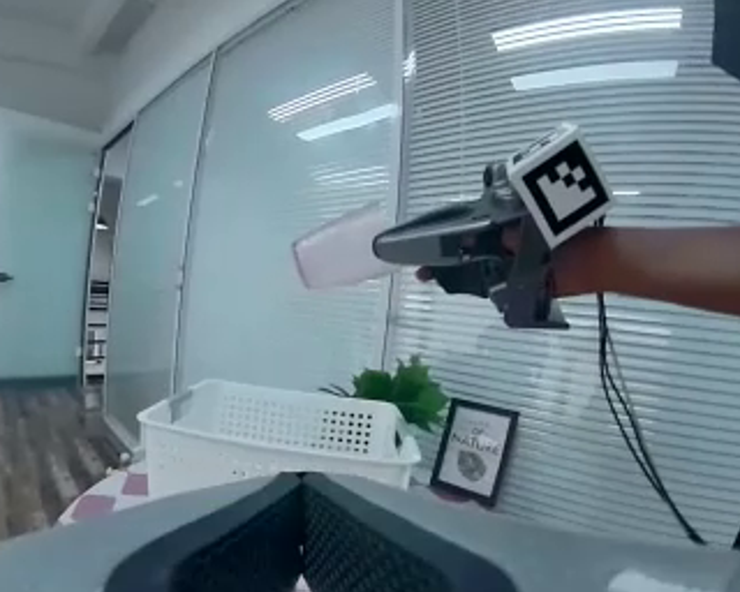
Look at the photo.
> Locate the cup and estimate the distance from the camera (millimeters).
(336, 257), 342 millimetres
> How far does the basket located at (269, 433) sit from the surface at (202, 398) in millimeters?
approximately 139 millimetres
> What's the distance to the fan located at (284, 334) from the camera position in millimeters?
not in view
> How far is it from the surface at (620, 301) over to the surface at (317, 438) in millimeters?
approximately 667 millimetres
